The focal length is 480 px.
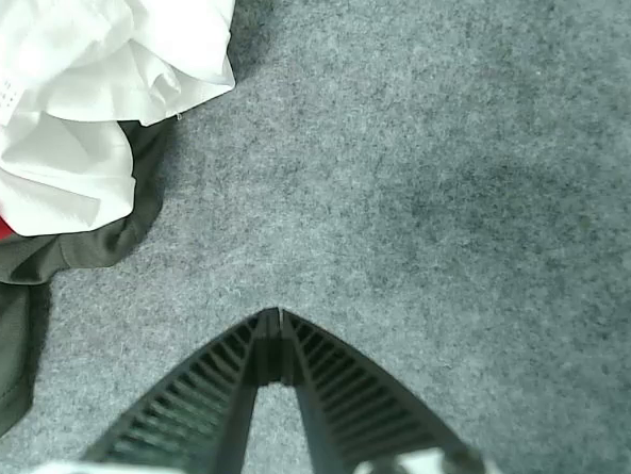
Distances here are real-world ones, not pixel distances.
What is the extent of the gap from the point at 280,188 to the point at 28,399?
6.34 inches

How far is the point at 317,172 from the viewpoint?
0.220 metres

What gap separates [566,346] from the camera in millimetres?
205

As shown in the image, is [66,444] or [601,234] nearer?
[601,234]

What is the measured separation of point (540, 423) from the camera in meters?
0.204

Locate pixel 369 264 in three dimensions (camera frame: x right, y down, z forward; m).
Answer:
(0.024, 0.012, 0.216)

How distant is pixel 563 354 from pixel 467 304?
44 mm

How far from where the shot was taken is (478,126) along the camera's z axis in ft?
0.695

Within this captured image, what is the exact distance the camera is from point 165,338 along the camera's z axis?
22.7 centimetres

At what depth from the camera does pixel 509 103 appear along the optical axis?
210 mm

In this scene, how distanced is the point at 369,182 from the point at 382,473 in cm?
15.9

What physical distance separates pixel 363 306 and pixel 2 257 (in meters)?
0.155

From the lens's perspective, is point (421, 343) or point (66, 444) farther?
point (66, 444)

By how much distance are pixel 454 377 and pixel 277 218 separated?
0.105 meters

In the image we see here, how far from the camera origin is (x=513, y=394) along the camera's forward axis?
206mm

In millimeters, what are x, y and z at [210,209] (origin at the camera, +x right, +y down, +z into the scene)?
(-50, -13, 225)

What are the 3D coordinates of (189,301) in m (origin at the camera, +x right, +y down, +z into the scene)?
(-0.059, 0.031, 0.225)

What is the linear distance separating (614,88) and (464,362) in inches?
5.19

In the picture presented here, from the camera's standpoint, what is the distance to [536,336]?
0.207 m

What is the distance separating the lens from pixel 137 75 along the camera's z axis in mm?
186
